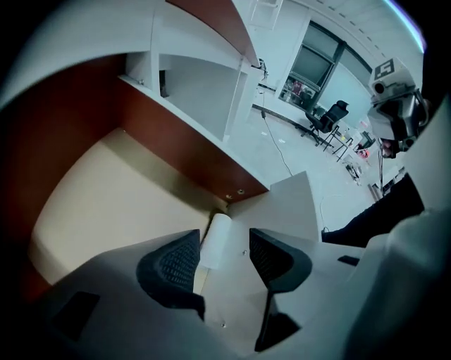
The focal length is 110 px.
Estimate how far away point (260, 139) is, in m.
1.410
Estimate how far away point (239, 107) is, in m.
1.300
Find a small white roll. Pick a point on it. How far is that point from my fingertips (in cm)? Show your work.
Where the fingertips would meet: at (233, 227), depth ≈ 11.0 cm
Small white roll: at (215, 239), depth ≈ 16.0 cm
Forward = object depth − fingertip depth = 16.0 − 11.0 = 5.0 cm
Right of the fingertips ≈ -2.5 cm
Down from the fingertips ≈ 4.7 cm
Total distance = √(forward² + right² + down²) = √(5.0² + (-2.5)² + 4.7²) = 7.3 cm
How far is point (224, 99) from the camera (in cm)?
54.7
